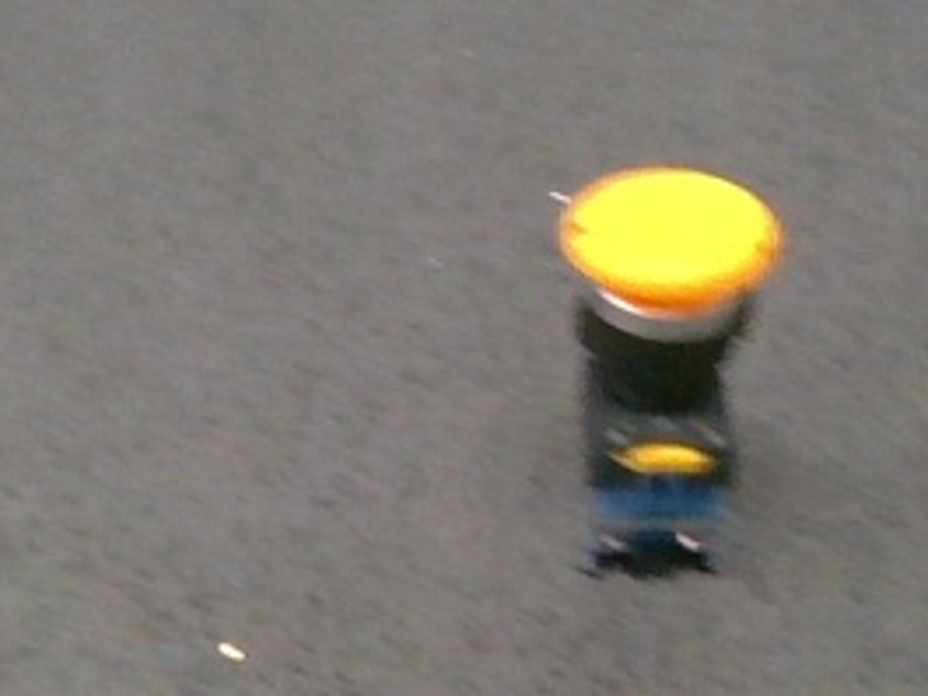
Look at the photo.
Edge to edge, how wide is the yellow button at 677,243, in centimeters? 3.8
